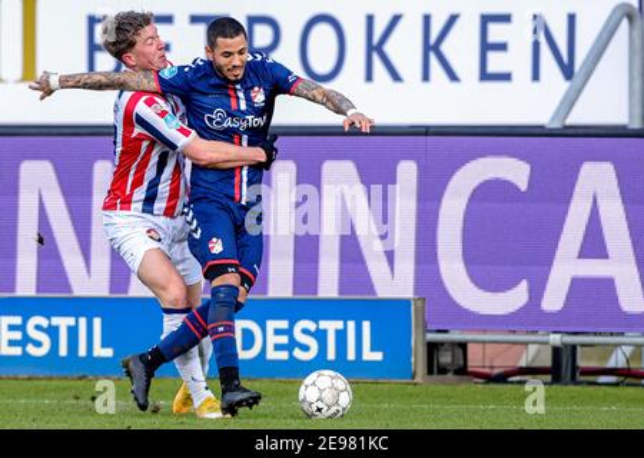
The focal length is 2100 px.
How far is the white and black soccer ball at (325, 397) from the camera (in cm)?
1084.4
